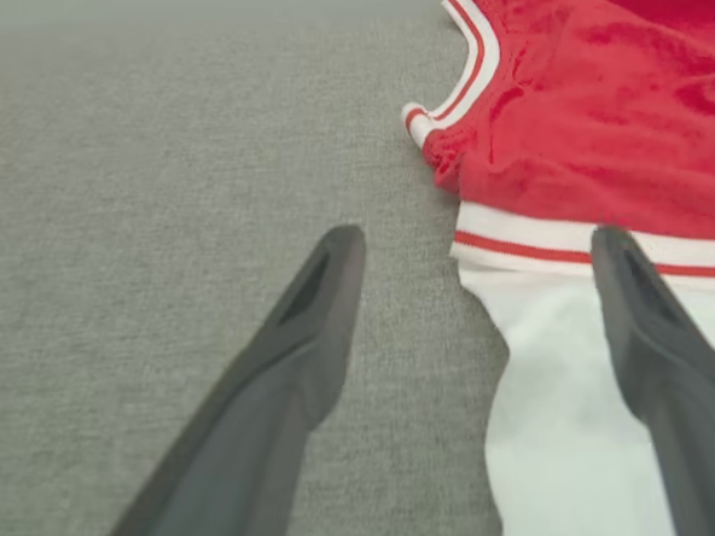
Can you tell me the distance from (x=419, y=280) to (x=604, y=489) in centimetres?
7.7

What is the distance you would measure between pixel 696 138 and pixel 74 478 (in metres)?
0.215

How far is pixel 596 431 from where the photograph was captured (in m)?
0.136

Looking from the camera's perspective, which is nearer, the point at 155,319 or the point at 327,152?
the point at 155,319

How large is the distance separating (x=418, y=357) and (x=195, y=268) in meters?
0.079

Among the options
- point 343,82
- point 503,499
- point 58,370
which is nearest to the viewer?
point 503,499

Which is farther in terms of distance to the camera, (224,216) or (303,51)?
(303,51)

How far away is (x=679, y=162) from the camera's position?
7.43 inches

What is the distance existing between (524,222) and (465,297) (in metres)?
0.029

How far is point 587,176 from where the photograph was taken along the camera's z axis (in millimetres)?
178

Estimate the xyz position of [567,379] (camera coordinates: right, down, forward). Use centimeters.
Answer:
(5.2, 2.9, 14.5)

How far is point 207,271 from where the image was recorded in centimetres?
19.7

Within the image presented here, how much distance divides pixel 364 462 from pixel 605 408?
0.195ft

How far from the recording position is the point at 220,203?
220mm

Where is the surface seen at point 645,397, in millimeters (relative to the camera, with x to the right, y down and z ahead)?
(38, 18, 75)

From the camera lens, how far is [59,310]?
197 mm

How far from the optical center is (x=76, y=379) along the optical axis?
179mm

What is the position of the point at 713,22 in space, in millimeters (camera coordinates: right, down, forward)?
(173, -121, 251)

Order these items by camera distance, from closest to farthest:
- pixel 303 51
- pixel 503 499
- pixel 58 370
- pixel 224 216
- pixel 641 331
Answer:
pixel 641 331
pixel 503 499
pixel 58 370
pixel 224 216
pixel 303 51

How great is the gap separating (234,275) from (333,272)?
10.5 centimetres

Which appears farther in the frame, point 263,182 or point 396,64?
point 396,64

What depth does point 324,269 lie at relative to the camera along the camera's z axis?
9.6 cm

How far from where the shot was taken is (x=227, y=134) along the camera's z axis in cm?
25.1
